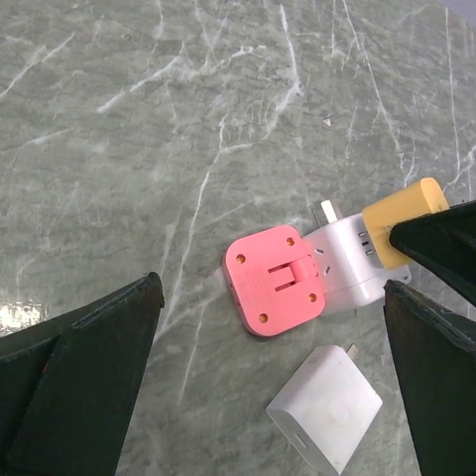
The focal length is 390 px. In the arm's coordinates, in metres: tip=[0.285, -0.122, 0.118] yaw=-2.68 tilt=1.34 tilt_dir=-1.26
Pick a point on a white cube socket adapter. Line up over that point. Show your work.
White cube socket adapter: pixel (324, 409)
Where the gripper would land: (181, 329)
Error right in the image ≈ 0.082 m
Error up in the image ≈ -0.043 m
Image right, in the arm's axes = (cos(yaw), sin(yaw)) = (cos(-2.68), sin(-2.68)) = (-0.895, -0.445)
Image up, in the arm's axes = (-sin(yaw), cos(yaw)) = (0.445, -0.895)
Move = error right × image right + error up × image up = 0.082 × (-0.895, -0.445) + (-0.043) × (0.445, -0.895) = (-0.093, 0.002) m
New position = tip + move = (0.285, -0.122) + (-0.093, 0.002) = (0.192, -0.120) m
Distance to move = √((-0.093)² + 0.002²) = 0.093 m
Lined up before the move (within 0.02 m)? 0.093 ≥ 0.02, so no
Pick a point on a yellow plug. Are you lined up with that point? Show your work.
Yellow plug: pixel (421, 198)
Where the gripper would land: (181, 329)
Error right in the image ≈ 0.088 m
Error up in the image ≈ 0.062 m
Image right, in the arm's axes = (cos(yaw), sin(yaw)) = (cos(-2.68), sin(-2.68)) = (-0.895, -0.445)
Image up, in the arm's axes = (-sin(yaw), cos(yaw)) = (0.445, -0.895)
Move = error right × image right + error up × image up = 0.088 × (-0.895, -0.445) + 0.062 × (0.445, -0.895) = (-0.051, -0.095) m
New position = tip + move = (0.285, -0.122) + (-0.051, -0.095) = (0.234, -0.217) m
Distance to move = √((-0.051)² + (-0.095)²) = 0.108 m
Lined up (within 0.02 m)? 0.108 ≥ 0.02, so no
